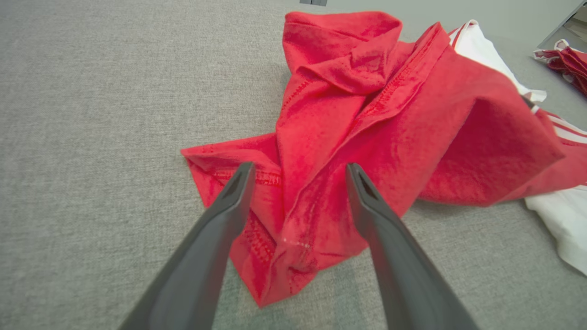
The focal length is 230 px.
Which has the larger depth value, the spot at pixel column 505, row 106 or the spot at pixel column 272, row 82? Answer: The spot at pixel column 272, row 82.
Note to self: check how much farther the spot at pixel column 317, row 44 is from the camera than the spot at pixel column 110, row 219. [centimeters] Answer: 4.0 centimetres.
How far apart, point to point, are the spot at pixel column 528, row 35 and the spot at pixel column 272, row 82? [centimeters] Answer: 121.2 centimetres.
I'd like the distance from the camera to the spot at pixel column 528, row 35. [centimeters] Answer: 81.8 centimetres.
